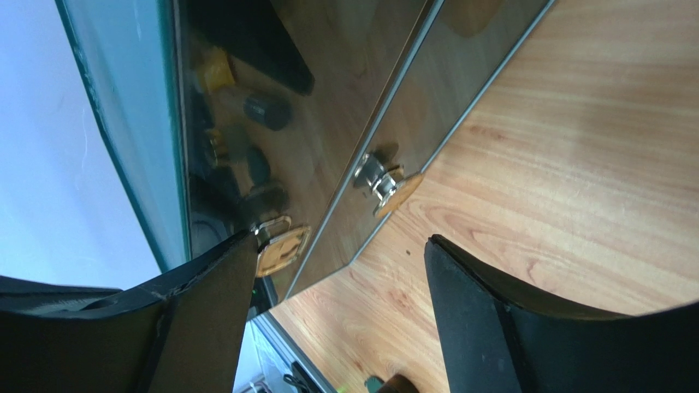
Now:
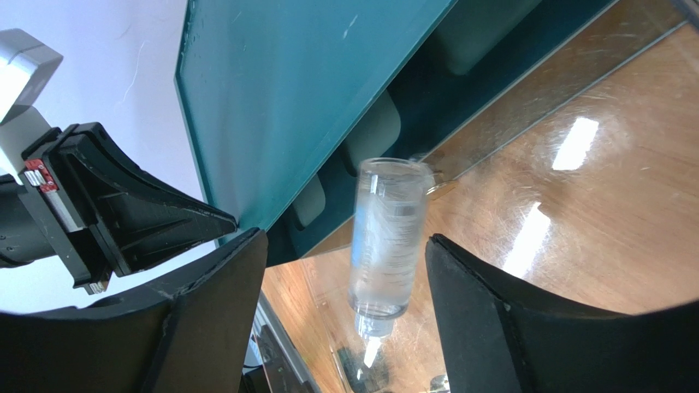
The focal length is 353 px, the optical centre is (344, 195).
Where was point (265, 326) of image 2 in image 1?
[295, 363]
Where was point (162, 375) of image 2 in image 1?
on the gripper
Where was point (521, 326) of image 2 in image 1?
on the gripper
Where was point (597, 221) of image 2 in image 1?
[611, 182]
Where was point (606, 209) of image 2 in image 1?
[619, 164]
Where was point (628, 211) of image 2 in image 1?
[650, 160]
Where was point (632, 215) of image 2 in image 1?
[658, 165]
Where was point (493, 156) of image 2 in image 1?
[461, 131]
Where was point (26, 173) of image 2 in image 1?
out of view
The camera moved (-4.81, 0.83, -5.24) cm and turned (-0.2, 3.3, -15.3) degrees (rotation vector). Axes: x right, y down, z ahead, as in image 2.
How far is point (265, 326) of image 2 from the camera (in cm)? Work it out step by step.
Same point in image 1: (295, 363)
Lens distortion: small
Corrected for the turn = (295, 363) rotated by (0.2, -3.3, 15.3) degrees = (231, 342)
Shift in x = 231 - 265 = -34 px
Pixels from centre = 231 - 344 = -113 px
Depth = (focal length · move right - pixels from centre · move ahead) / shift = (353 · (-4.81) - (-113) · (-5.24)) / (-34) = (-1697.93 - 592.12) / (-34) = -2290.05 / (-34) = 67.4 cm
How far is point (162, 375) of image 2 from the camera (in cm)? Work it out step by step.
Same point in image 1: it moves with the camera, so can't triangulate
Depth by eye ≈ 6.9 cm
